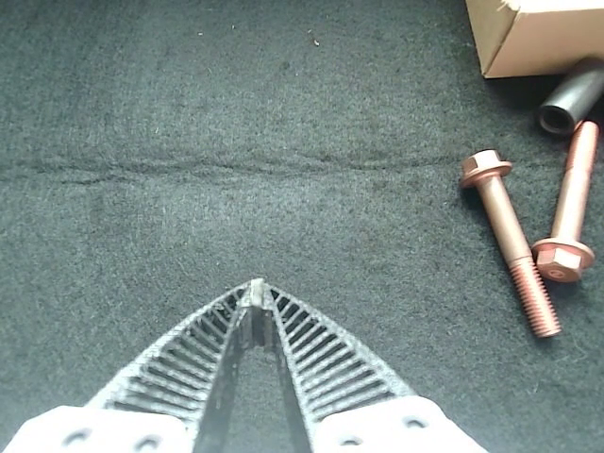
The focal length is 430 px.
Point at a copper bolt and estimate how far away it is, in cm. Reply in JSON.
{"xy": [485, 169], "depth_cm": 17.4}
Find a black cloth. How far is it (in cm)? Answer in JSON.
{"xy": [193, 150], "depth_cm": 19.5}
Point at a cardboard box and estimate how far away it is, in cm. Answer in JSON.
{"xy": [523, 37], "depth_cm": 18.6}
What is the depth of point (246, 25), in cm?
22.3
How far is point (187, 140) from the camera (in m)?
0.197
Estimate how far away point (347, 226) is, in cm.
18.0
